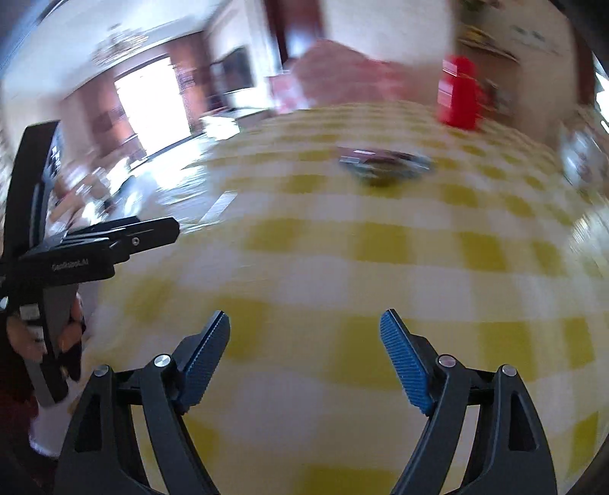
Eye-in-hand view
1. Guess how far pixel (429,336) is from the lens.
[A] 14.9 centimeters
[B] 28.5 centimeters
[C] 7.8 centimeters
[D] 4.1 centimeters
[A]
2. How far away does pixel (443,203) sit from the point where this was shot?
[A] 12.6 centimeters
[B] 26.0 centimeters
[B]
3. Camera distance of pixel (172,305)?
[A] 39.6 centimeters
[B] 20.0 centimeters
[C] 5.1 centimeters
[D] 10.1 centimeters
[B]
4. Depth of pixel (127,169) from the viewer?
[A] 329.9 centimeters
[B] 176.1 centimeters
[C] 1157.5 centimeters
[D] 618.0 centimeters
[A]
5. Checking: how far is pixel (490,326) from pixel (225,403)?
[A] 4.7 centimeters
[B] 21.2 centimeters
[C] 2.2 centimeters
[D] 10.0 centimeters
[B]
6. Say the depth of pixel (225,403).
[A] 13.3 centimeters
[B] 6.7 centimeters
[A]
7. How far into the scene is pixel (490,326), counting from the camera?
[A] 30.1 centimeters
[B] 14.0 centimeters
[C] 20.5 centimeters
[D] 44.2 centimeters
[B]
